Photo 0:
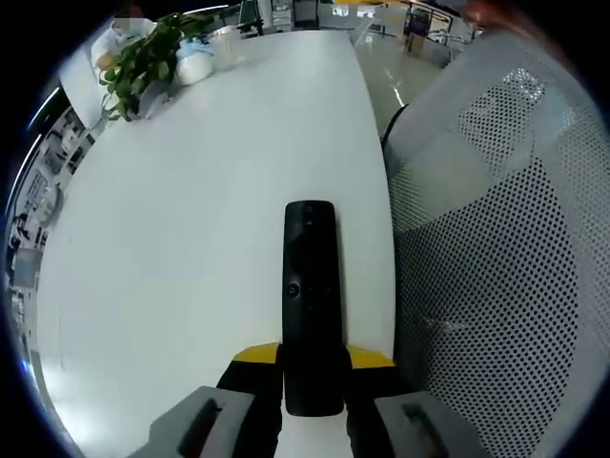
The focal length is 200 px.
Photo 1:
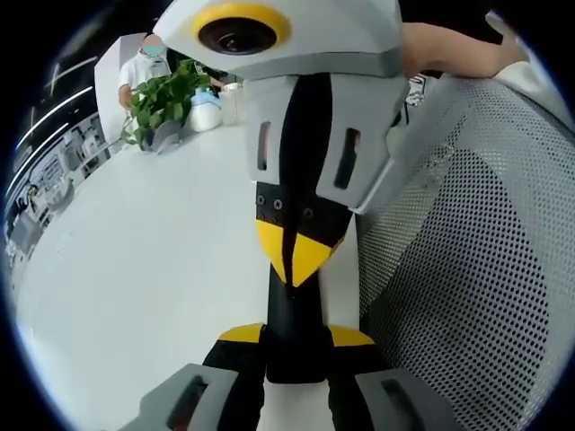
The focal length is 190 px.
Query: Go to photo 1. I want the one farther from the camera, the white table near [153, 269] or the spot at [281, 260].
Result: Probably the white table near [153, 269].
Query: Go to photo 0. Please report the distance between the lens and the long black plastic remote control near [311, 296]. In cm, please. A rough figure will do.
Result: The long black plastic remote control near [311, 296] sits about 11 centimetres away.
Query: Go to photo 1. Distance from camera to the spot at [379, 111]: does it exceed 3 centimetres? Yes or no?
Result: Yes.
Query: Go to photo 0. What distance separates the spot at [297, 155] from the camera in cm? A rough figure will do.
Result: Roughly 19 centimetres from the viewpoint.
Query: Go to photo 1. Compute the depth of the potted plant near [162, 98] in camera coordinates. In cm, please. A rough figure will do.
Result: About 38 centimetres.
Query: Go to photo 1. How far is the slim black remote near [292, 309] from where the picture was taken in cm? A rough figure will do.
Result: 13 centimetres, roughly.
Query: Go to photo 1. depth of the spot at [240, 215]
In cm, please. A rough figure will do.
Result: Depth: 22 centimetres.
